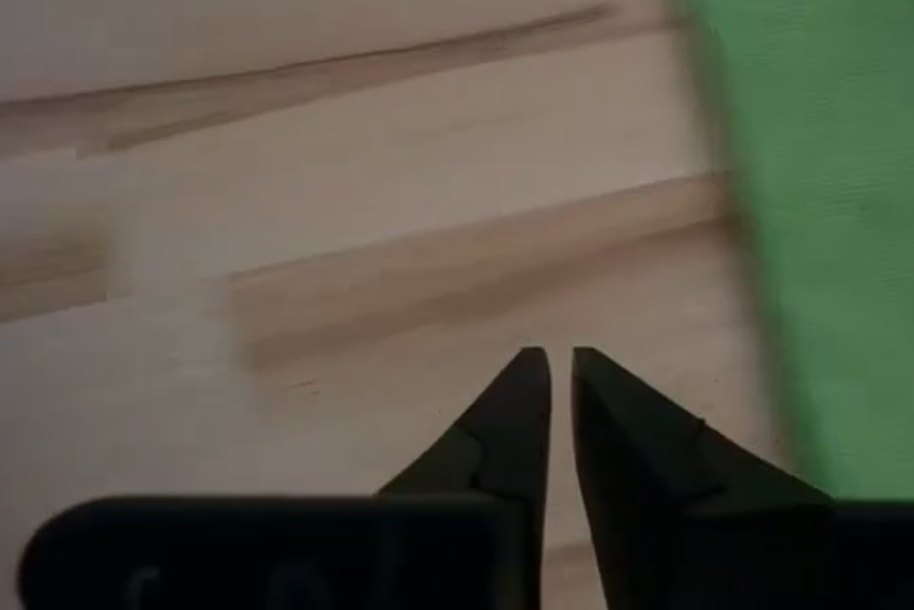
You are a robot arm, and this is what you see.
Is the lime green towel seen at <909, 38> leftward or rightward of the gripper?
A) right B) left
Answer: A
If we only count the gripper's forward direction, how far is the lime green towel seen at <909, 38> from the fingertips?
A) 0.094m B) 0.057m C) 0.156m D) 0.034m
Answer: A
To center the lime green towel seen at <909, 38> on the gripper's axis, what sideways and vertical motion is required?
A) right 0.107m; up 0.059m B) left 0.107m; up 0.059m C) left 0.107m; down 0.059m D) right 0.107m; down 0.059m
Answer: A
